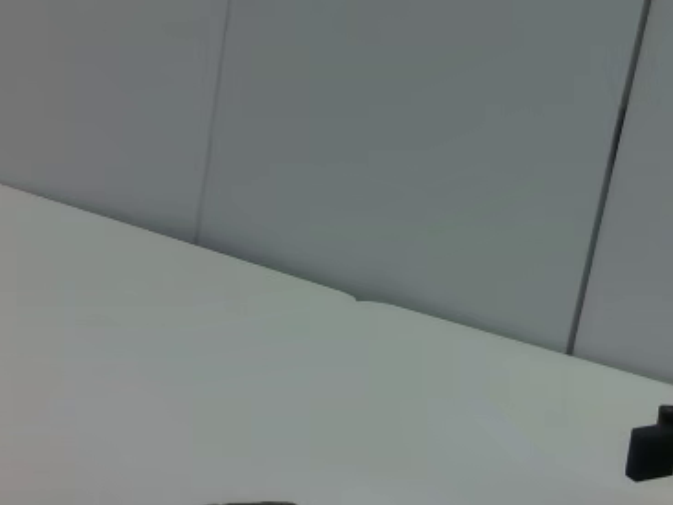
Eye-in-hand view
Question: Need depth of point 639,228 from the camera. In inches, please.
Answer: That's 33.6 in.

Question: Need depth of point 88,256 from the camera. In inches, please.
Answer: That's 37.1 in.

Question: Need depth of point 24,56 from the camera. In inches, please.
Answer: That's 43.6 in.

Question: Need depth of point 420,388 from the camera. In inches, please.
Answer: That's 29.1 in.

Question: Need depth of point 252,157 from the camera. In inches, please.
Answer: That's 39.5 in.

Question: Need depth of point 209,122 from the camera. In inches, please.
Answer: That's 40.1 in.

